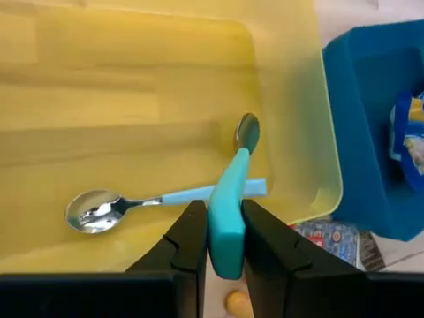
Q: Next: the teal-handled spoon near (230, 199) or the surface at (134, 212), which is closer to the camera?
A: The teal-handled spoon near (230, 199), by the look of it.
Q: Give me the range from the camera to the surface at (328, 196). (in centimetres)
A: Roughly 22.4 cm from the viewpoint.
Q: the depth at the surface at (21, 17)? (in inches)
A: Roughly 7.4 in from the viewpoint.
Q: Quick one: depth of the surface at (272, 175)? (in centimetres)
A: The surface at (272, 175) sits about 27.3 cm away.
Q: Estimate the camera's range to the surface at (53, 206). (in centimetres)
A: Approximately 18.8 cm.
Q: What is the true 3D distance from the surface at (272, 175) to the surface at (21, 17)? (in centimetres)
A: Just about 23.4 cm.
